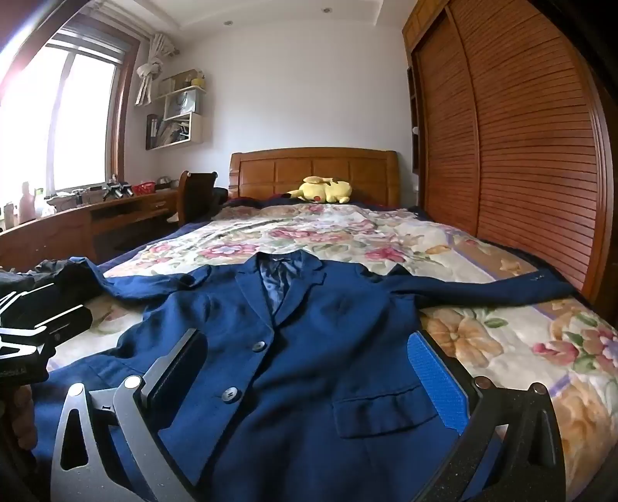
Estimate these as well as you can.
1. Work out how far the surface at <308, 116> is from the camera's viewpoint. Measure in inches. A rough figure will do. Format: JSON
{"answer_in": 70}
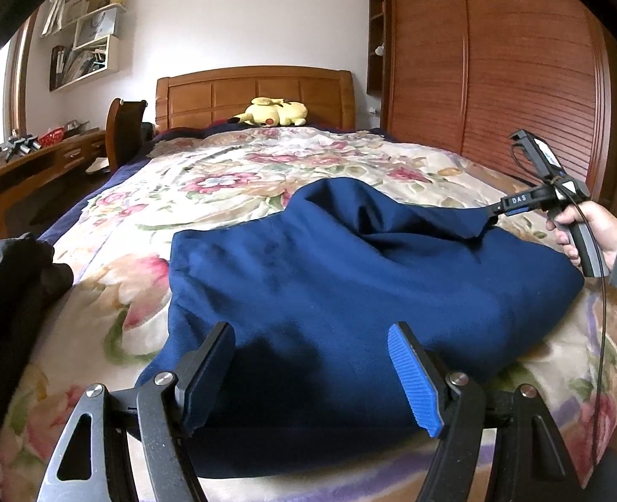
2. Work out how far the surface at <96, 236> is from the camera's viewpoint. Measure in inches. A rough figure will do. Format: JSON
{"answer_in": 15}
